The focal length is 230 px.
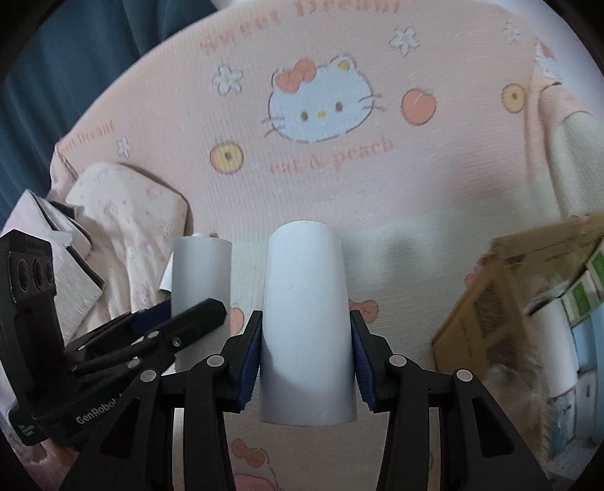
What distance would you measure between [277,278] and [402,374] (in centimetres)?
7.2

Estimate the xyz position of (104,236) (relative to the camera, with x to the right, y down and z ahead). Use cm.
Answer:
(-34.3, -1.9, 29.8)

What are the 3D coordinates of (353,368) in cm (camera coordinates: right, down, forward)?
(2.3, 5.6, 9.4)

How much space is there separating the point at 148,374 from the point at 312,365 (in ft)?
0.213

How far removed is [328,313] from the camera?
10.0 cm

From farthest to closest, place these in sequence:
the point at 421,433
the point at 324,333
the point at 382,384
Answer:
the point at 324,333 → the point at 382,384 → the point at 421,433

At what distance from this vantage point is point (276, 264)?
0.389 ft

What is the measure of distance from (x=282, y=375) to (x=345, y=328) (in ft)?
0.117

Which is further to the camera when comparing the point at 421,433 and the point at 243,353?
the point at 243,353

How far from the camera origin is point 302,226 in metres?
0.124

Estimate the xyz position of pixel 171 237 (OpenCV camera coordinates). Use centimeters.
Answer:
(-22.5, -1.5, 35.9)

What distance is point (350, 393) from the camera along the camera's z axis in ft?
0.282

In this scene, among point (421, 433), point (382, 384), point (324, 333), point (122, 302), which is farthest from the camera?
point (122, 302)

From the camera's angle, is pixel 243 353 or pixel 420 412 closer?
pixel 420 412

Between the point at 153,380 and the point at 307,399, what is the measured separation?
59 mm

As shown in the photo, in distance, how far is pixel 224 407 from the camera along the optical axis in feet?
0.204

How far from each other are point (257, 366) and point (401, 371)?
61 mm

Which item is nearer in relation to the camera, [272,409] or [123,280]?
[272,409]

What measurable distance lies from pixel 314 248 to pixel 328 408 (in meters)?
0.077

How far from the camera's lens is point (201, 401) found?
0.179 feet

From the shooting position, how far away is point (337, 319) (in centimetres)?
10.1

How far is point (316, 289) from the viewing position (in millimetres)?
107

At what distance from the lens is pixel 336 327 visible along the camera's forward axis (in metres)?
0.099
